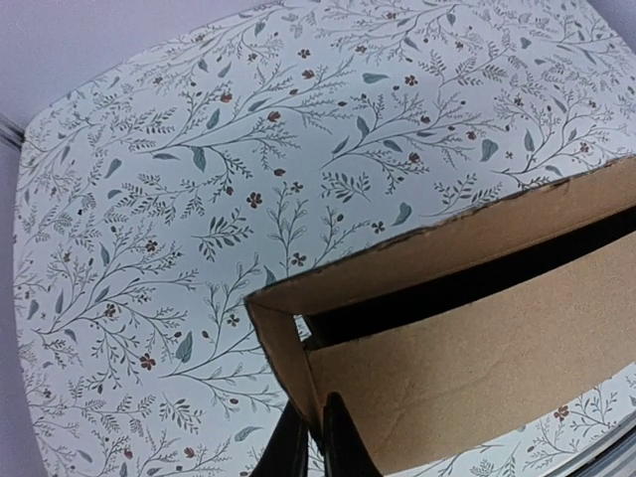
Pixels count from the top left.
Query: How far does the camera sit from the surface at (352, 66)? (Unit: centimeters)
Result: approximately 38.8 centimeters
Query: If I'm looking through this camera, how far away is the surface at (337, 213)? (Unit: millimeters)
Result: approximately 335 millimeters
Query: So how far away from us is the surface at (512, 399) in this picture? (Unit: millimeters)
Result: approximately 117 millimeters
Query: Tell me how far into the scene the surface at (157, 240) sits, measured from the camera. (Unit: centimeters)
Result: approximately 34.7 centimeters
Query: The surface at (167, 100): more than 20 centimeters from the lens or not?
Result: yes
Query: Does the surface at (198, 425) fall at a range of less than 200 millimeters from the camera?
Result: no
